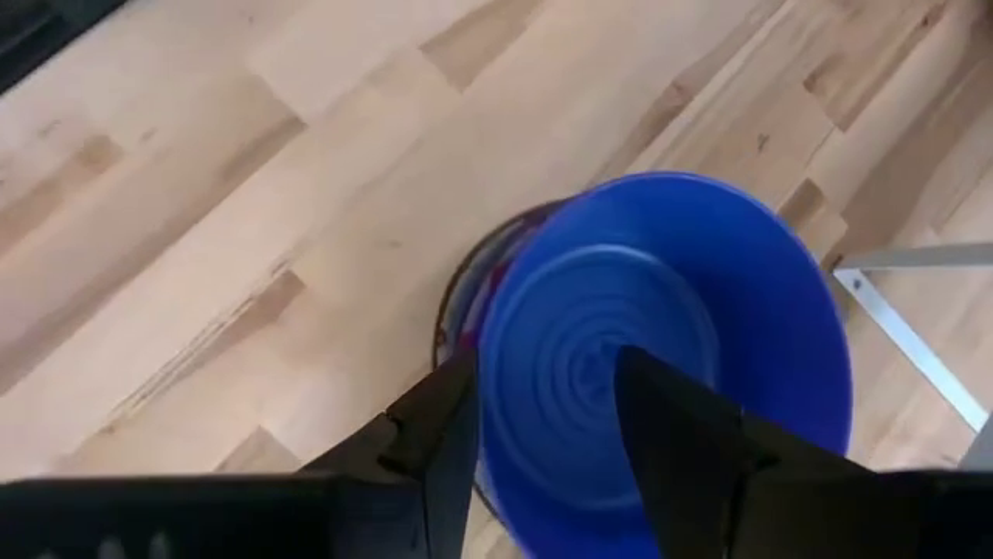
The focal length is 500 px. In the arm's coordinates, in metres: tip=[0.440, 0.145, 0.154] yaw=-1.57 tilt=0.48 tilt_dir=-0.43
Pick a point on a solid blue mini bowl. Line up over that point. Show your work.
Solid blue mini bowl: pixel (663, 269)
Going straight down, the gripper lands at: (459, 338)
Error right in the picture ≈ 0.062 m
Error up in the picture ≈ 0.028 m
Picture right, in the arm's axes = (cos(yaw), sin(yaw)) = (cos(-1.57), sin(-1.57)) = (0.001, -1.000)
Picture up, in the arm's axes = (-sin(yaw), cos(yaw)) = (1.000, 0.001)
Move = error right · picture right + error up · picture up = 0.062 · (0.001, -1.000) + 0.028 · (1.000, 0.001) = (0.028, -0.062) m
Target = tip + move = (0.440, 0.145) + (0.028, -0.062) = (0.468, 0.083) m
Distance to move = √(0.028² + (-0.062)²) = 0.068 m
Lined up to begin with (within 0.02 m)? 0.068 ≥ 0.02, so no
